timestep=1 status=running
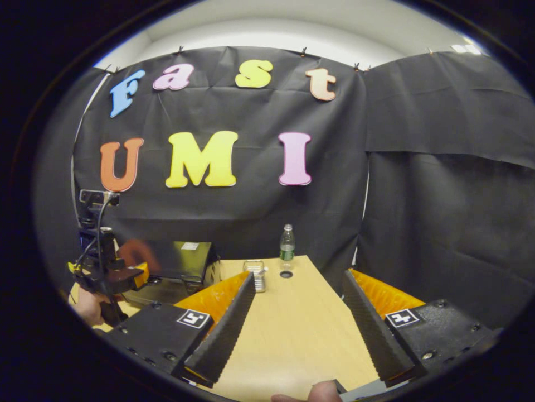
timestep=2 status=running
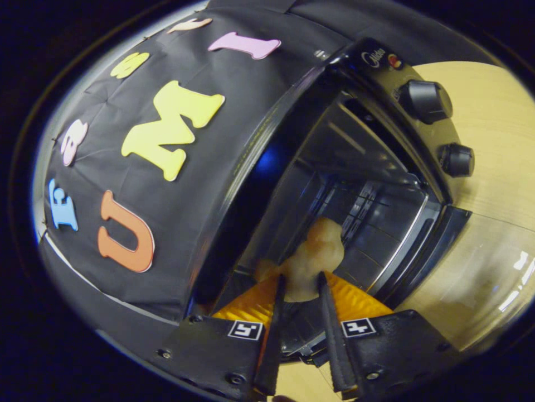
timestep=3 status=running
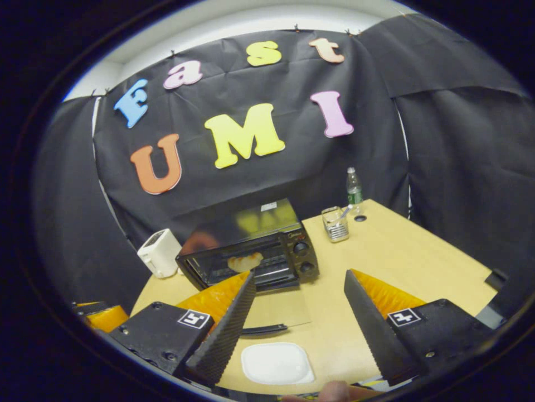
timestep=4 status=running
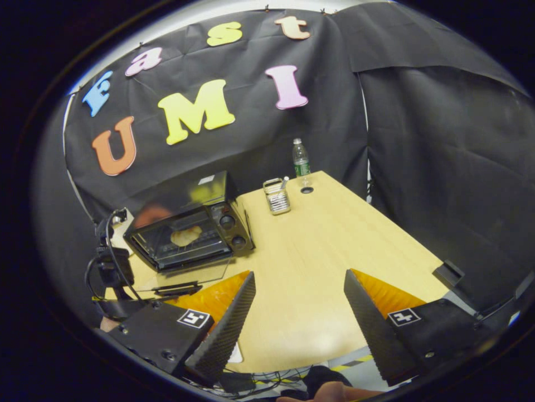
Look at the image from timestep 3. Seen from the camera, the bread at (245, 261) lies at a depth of 49.1 centimetres.
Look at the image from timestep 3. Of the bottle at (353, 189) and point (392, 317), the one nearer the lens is point (392, 317).
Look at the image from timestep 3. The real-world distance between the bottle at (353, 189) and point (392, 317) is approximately 73.8 centimetres.
